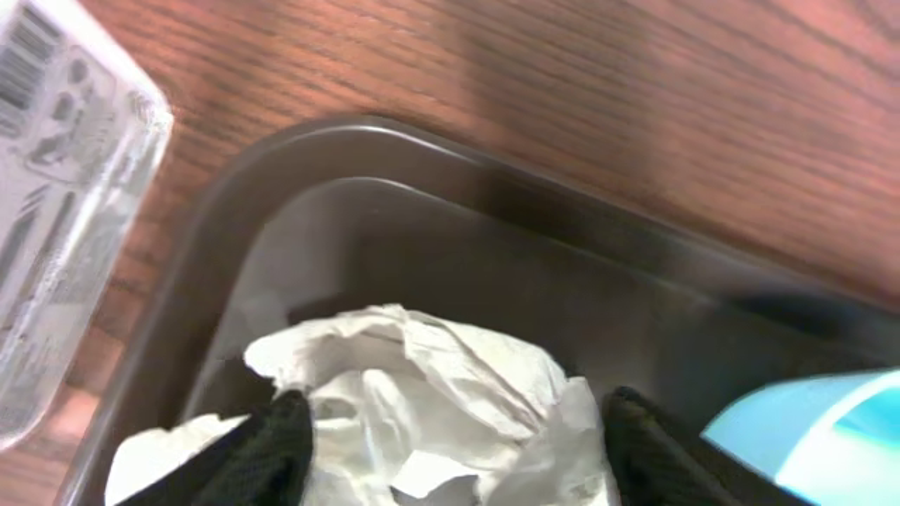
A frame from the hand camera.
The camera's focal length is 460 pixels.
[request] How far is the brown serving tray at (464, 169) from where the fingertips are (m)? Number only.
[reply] 0.072
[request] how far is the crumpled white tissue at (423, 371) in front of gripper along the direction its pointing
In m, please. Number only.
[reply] 0.018
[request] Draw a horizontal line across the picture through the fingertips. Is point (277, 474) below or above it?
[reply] below
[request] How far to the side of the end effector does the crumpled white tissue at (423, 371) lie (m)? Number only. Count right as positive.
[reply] -0.006
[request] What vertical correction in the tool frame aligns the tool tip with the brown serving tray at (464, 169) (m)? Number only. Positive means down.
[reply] -0.035
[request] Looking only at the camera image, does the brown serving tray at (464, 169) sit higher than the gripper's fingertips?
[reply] yes
